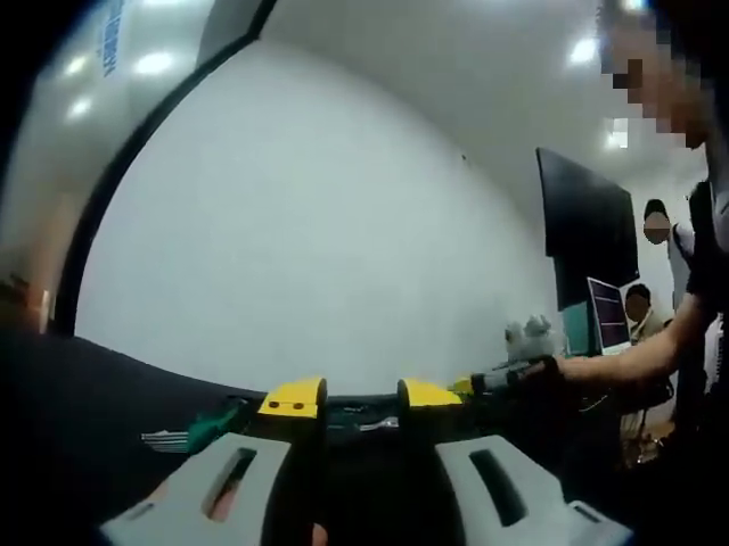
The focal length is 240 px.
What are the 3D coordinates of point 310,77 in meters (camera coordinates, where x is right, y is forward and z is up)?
(-0.298, 0.873, 0.964)

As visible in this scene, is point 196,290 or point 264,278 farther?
point 264,278

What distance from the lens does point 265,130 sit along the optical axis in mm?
697

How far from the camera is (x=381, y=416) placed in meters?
0.342

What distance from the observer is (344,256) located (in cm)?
76.5

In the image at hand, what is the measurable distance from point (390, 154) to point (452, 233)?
0.490 meters

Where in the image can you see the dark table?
(80, 397)

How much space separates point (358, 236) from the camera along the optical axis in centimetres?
81.3

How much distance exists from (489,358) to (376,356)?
736 millimetres

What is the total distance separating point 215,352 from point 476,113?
1808 mm

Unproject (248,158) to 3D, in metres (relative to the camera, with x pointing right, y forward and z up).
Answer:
(-0.392, 0.643, 0.369)

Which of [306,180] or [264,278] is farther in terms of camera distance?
[306,180]

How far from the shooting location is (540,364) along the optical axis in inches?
10.75

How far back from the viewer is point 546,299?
184.5 cm

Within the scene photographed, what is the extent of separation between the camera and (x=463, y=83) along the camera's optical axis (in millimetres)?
1053

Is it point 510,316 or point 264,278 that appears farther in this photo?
point 510,316

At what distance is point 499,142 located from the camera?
1.377 m

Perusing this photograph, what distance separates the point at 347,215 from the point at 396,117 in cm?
79.4
